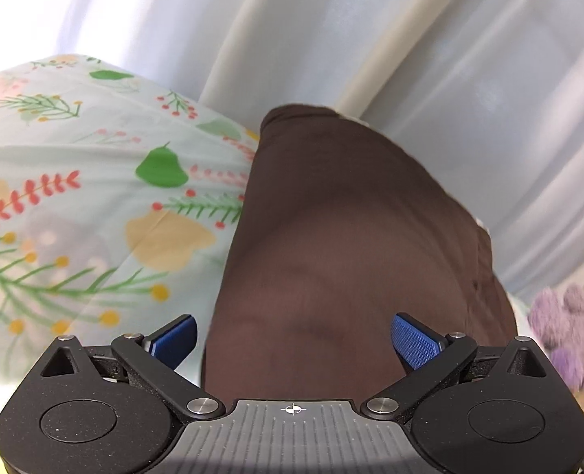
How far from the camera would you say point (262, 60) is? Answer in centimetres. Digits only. 47.0
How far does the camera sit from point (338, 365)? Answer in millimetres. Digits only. 123
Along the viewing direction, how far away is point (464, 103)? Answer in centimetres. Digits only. 45.2
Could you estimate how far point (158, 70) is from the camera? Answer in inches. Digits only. 19.2
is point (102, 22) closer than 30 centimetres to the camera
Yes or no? no
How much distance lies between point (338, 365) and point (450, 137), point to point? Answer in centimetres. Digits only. 52.8
